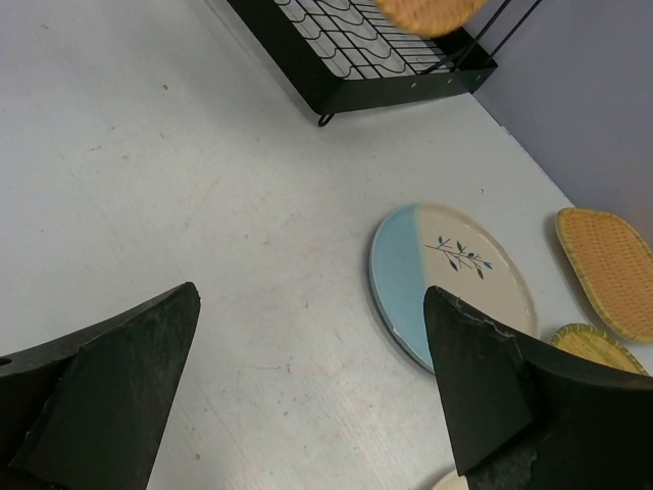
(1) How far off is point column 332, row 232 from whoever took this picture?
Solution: 397 millimetres
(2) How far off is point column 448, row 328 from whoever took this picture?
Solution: 121 millimetres
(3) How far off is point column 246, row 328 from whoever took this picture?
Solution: 313 millimetres
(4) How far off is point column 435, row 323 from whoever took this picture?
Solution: 136 millimetres
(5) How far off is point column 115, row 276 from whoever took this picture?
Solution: 292 millimetres
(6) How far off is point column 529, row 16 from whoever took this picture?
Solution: 611 millimetres
